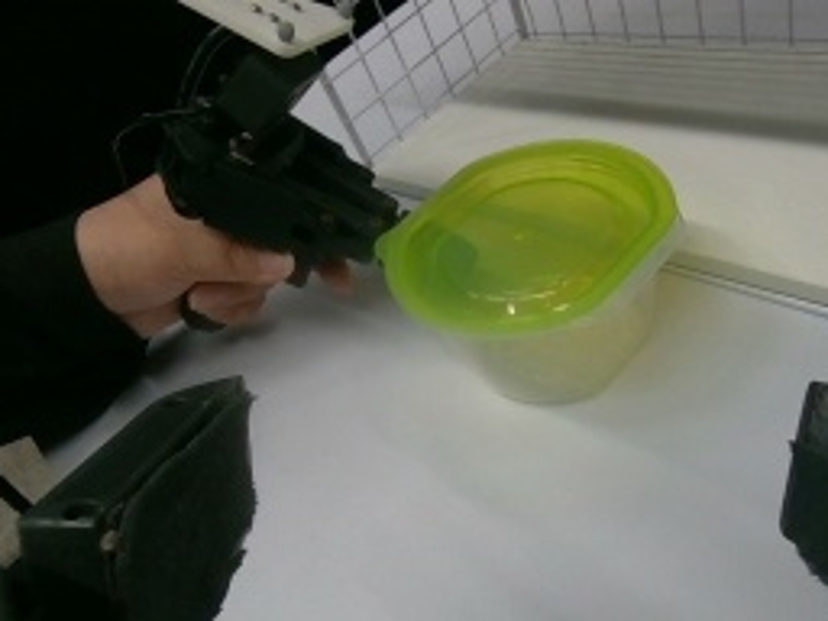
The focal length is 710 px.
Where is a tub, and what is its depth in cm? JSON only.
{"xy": [541, 244], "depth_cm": 25.2}
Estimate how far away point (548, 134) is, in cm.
38.7
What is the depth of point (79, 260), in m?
0.330
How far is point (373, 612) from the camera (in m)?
0.247
